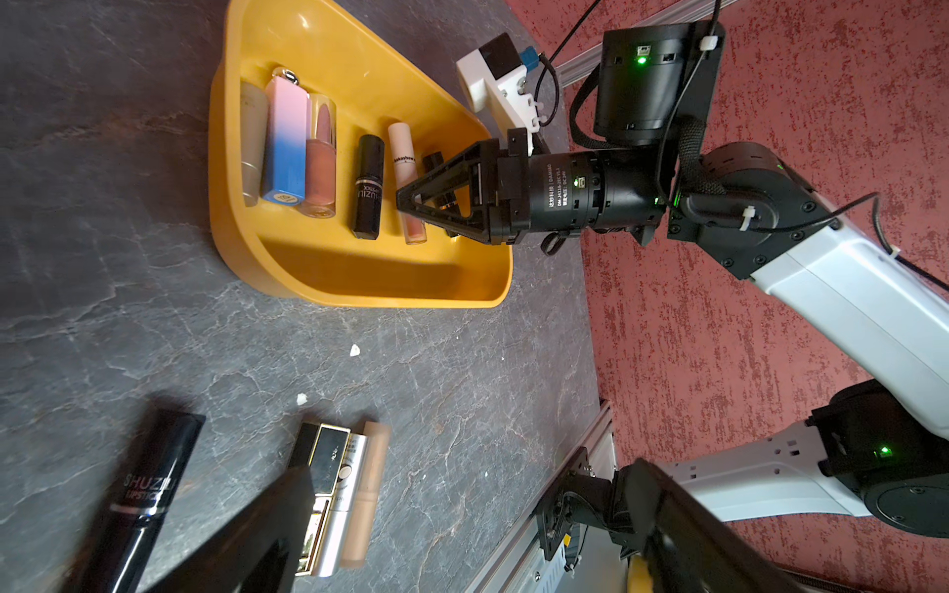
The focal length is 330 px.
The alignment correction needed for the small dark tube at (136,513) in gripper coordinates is 0.15 meters left and 0.06 meters down.
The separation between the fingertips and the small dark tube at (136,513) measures 0.16 meters.
